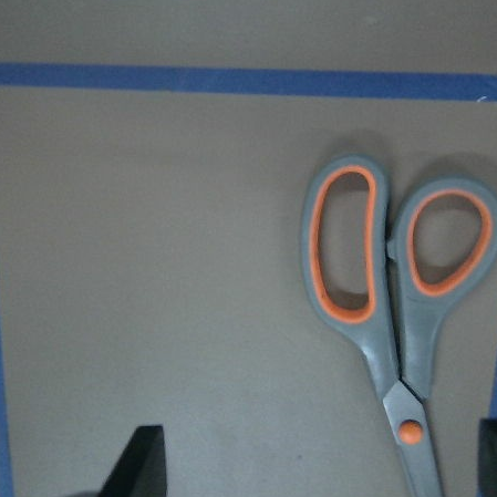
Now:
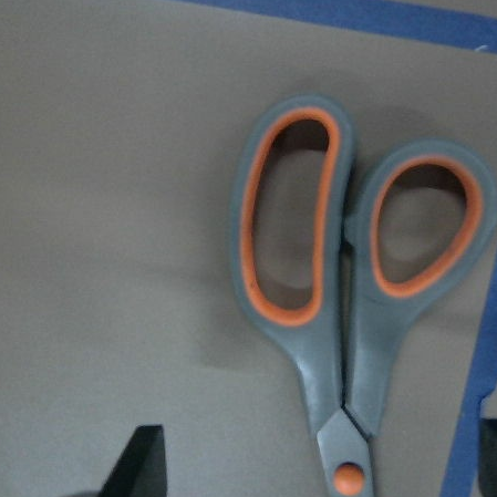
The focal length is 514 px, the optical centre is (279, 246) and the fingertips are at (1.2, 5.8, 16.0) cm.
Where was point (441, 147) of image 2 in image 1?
[454, 183]
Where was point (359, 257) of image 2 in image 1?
[401, 269]
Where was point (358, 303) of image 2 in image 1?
[403, 303]
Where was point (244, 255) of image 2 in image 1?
[314, 274]
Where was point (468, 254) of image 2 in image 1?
[485, 260]
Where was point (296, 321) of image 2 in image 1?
[358, 319]
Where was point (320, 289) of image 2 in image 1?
[373, 295]
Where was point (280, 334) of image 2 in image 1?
[347, 330]
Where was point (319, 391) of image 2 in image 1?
[381, 369]
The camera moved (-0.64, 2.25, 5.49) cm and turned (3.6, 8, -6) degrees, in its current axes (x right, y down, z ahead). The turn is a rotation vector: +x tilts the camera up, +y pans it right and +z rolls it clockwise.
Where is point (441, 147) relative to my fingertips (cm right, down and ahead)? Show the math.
Same point in image 1: (454, 183)
Lens distortion: small
Corrected for the turn = (454, 183) rotated by (-3.6, -8, 6) degrees = (380, 231)
Parallax in y = 231 − 147 = 84 px
Pixels from centre = 231 − 246 = -15 px
Depth = (focal length × move down − pixels from centre × move ahead) ÷ parallax = (514 × 2.25 − (-15) × 5.49) ÷ 84 = (1156.5 − (-82.35)) ÷ 84 = 1238.85 ÷ 84 = 14.7 cm
Right of the camera = (x − centre x) × depth ÷ focal length = (441 − 279) × 14.7 ÷ 514 = 4.6 cm
Down from the camera = (y − centre y) × depth ÷ focal length = (147 − 246) × 14.7 ÷ 514 = -2.8 cm
From the fingertips = (right, down, depth) − fingertips = (4.6, -2.8, 14.7) − (1.2, 5.8, 16.0) = (3.4, -8.6, -1.3) cm
If I closed now, would that point be between the fingertips? no
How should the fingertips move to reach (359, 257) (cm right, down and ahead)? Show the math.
Same point in image 1: (401, 269)
Lens distortion: small
Corrected for the turn = (401, 269) rotated by (-3.6, -8, 6) degrees = (323, 309)
Parallax in y = 309 − 257 = 52 px
Pixels from centre = 309 − 246 = 63 px
Depth = (focal length × move down − pixels from centre × move ahead) ÷ parallax = (514 × 2.25 − 63 × 5.49) ÷ 52 = (1156.5 − 345.87) ÷ 52 = 810.63 ÷ 52 = 15.6 cm
Right of the camera = (x − centre x) × depth ÷ focal length = (359 − 279) × 15.6 ÷ 514 = 2.4 cm
Down from the camera = (y − centre y) × depth ÷ focal length = (257 − 246) × 15.6 ÷ 514 = 0.3 cm
From the fingertips = (right, down, depth) − fingertips = (2.4, 0.3, 15.6) − (1.2, 5.8, 16.0) = (1.2, -5.5, -0.4) cm
If I closed now, would that point be between the fingertips? no
